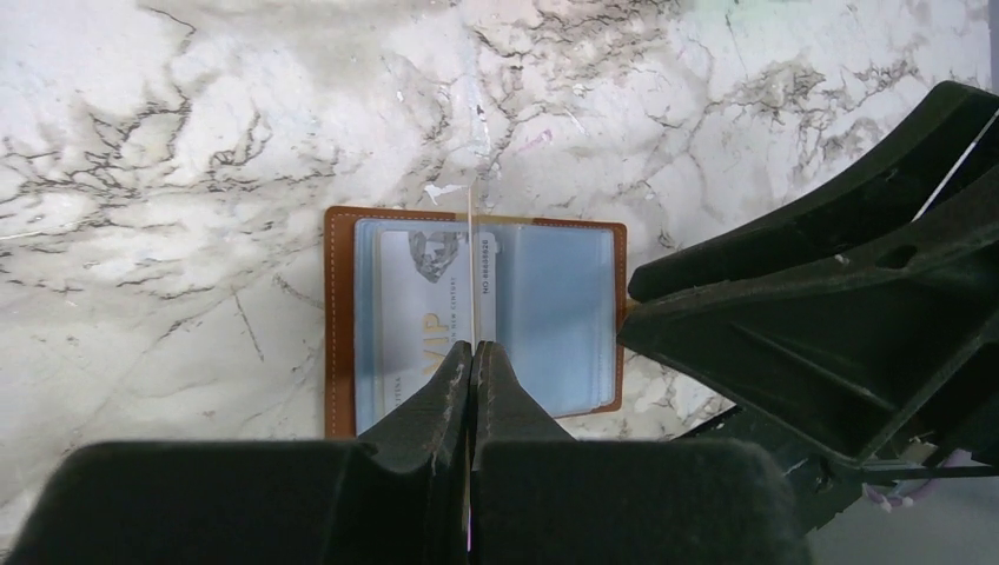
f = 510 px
Input: What direction, left or right, puts the gripper in line with the pale VIP card at [424, 258]?
Output: left
Input: I'd like the distance from the camera to the pale VIP card at [424, 258].
Output: approximately 222 millimeters
